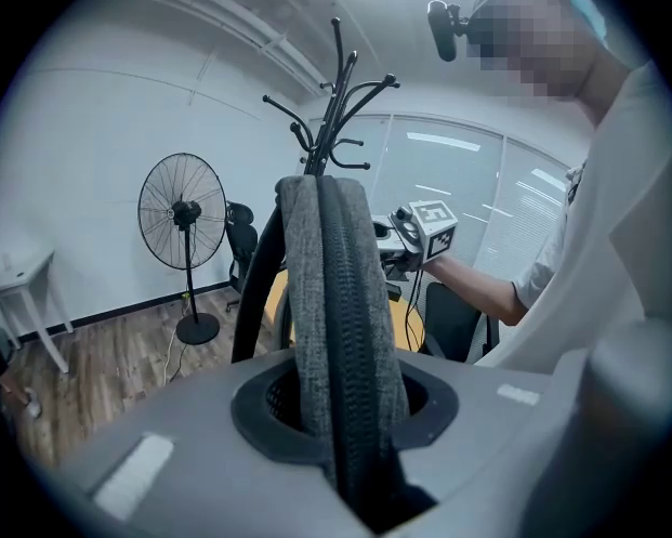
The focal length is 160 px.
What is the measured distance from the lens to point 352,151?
4.838ft

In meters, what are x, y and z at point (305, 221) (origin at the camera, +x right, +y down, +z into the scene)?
(-0.015, -0.023, 0.076)

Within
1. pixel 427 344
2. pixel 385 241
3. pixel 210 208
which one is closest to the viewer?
pixel 385 241

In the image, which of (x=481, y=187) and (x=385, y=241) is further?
(x=481, y=187)

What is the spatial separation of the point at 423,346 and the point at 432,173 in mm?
1397

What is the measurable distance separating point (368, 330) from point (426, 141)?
1.809 meters

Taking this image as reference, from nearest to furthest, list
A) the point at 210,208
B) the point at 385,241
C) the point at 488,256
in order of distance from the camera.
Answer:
the point at 385,241 < the point at 210,208 < the point at 488,256

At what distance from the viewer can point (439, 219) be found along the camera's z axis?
23.4 centimetres

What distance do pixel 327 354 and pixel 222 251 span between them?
2119 millimetres

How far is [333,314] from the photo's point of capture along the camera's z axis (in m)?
0.064

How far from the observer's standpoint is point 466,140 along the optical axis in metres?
0.974

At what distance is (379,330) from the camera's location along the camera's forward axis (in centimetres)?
6.3

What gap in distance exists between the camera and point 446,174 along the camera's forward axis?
45.12 inches

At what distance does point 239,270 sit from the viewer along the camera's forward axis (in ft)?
4.321

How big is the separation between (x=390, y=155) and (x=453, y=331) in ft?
5.365

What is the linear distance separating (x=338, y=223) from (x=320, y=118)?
7.679 feet

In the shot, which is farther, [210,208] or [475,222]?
[475,222]

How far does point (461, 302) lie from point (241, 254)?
1843mm

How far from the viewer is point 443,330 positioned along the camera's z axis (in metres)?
1.045

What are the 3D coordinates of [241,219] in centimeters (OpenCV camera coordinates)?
(-73.0, -38.3, 113.2)

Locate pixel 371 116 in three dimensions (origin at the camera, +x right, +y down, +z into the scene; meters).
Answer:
(0.369, -1.592, 1.296)

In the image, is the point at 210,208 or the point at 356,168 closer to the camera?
the point at 356,168

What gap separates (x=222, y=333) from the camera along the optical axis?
4.083ft
